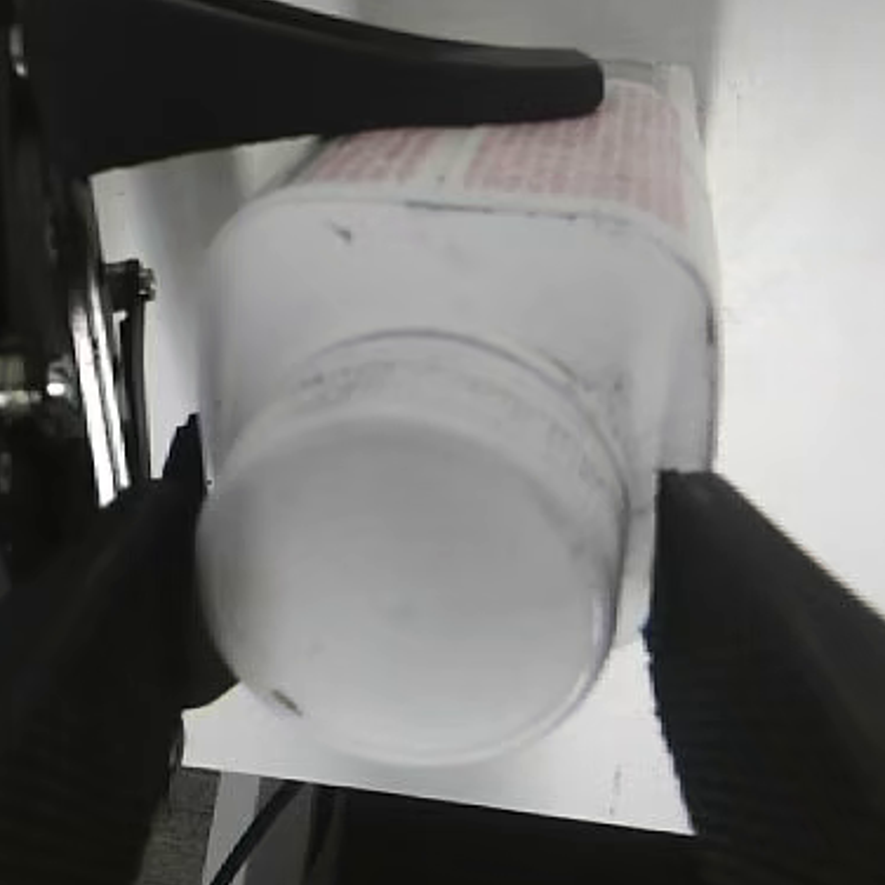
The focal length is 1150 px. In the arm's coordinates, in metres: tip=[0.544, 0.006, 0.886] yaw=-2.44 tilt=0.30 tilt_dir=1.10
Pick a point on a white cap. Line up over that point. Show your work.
White cap: pixel (415, 610)
Where the gripper would land: (420, 561)
Offset right in the image ≈ 0.004 m
Offset up in the image ≈ 0.015 m (measured parallel to the ground, though from here the point appears below the landing spot)
Image right, in the arm's axes = (cos(yaw), sin(yaw)) = (cos(-2.44), sin(-2.44)) = (-0.764, -0.645)
Image up, in the arm's axes = (-sin(yaw), cos(yaw)) = (0.645, -0.764)
Move = offset right * image right + offset up * image up = 0.004 * (-0.764, -0.645) + 0.015 * (0.645, -0.764) = (0.007, -0.014) m
Goal = tip + move = (0.544, 0.006) + (0.007, -0.014) = (0.551, -0.008) m
Length of the move = sqrt(0.007^2 + (-0.014)^2) = 0.016 m
Lined up to begin with (within 0.02 m)? 0.016 < 0.02, so yes
